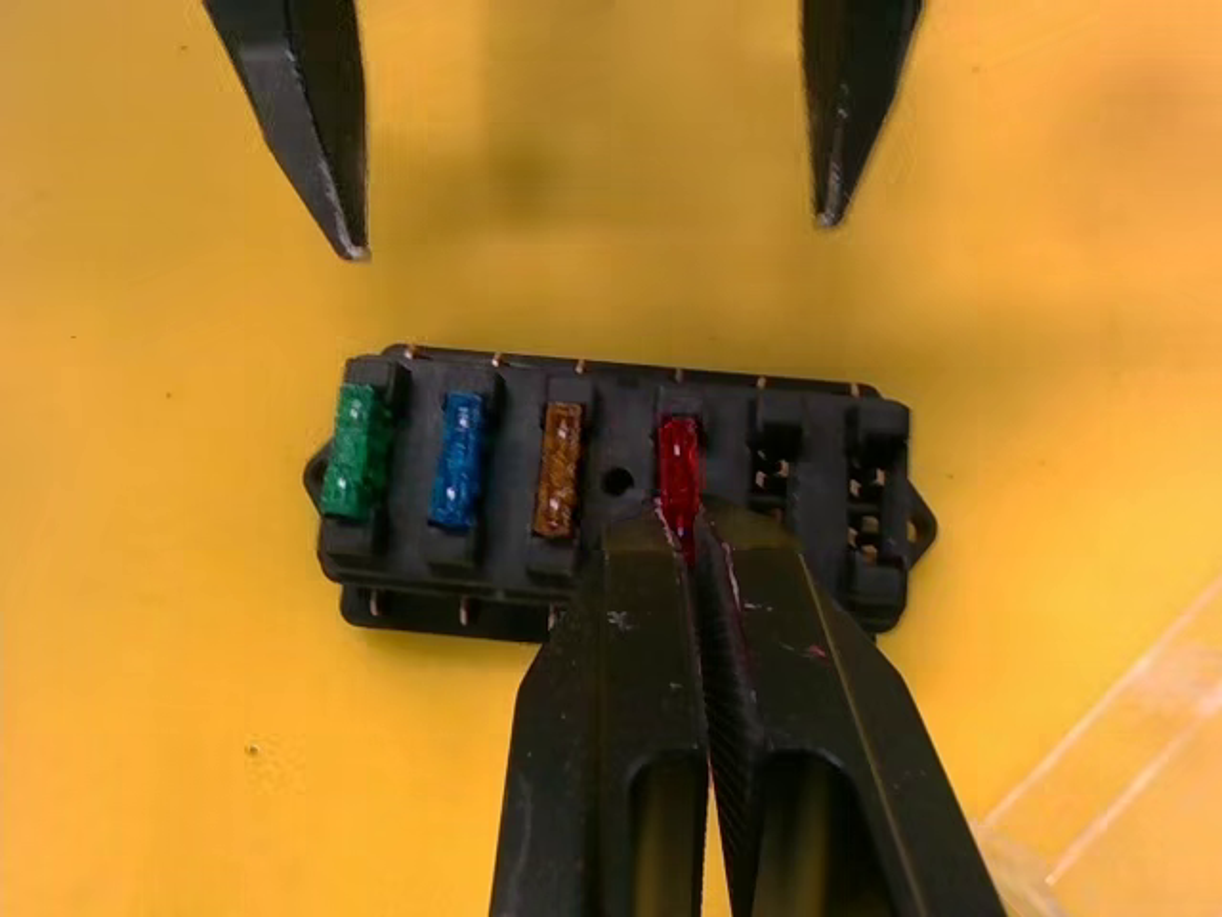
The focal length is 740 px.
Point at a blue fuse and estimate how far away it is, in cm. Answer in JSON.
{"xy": [455, 461], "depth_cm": 11.6}
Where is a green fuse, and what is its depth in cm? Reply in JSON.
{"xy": [358, 449], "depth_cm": 11.6}
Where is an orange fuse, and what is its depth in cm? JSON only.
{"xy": [558, 465], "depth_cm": 11.7}
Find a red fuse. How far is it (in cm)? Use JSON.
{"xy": [678, 461], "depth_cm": 11.2}
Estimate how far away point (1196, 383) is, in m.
0.142
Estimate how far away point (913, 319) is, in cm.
14.4
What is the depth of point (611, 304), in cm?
14.8
